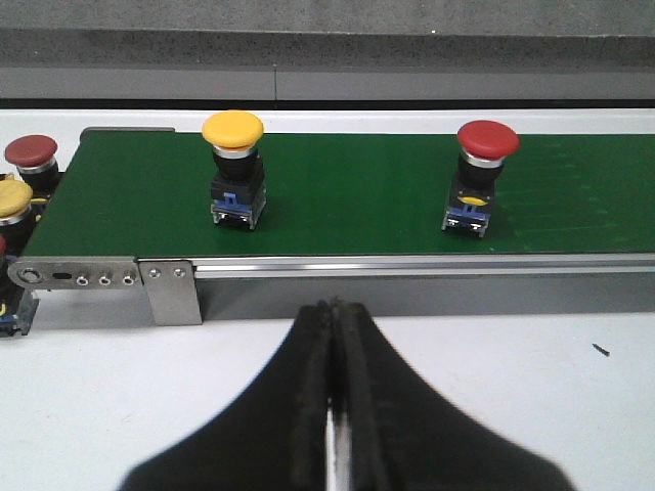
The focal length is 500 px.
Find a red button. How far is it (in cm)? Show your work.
Pixel: (492, 140)
Edges: (459, 139), (518, 139)
Span in pixels = 518 - 459 = 59 px
Physical span ≈ 3.7 cm
Distance from the camera = focal length · physical span / span in pixels = 500 · 3.7 / 59 = 31.4 cm
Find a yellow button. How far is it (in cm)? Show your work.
Pixel: (232, 128)
Edges: (203, 129), (263, 129)
Span in pixels = 263 - 203 = 60 px
Physical span ≈ 3.6 cm
Distance from the camera = focal length · physical span / span in pixels = 500 · 3.6 / 60 = 30.0 cm
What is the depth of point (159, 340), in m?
0.364
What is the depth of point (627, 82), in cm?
61.4
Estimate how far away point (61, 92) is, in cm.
58.1
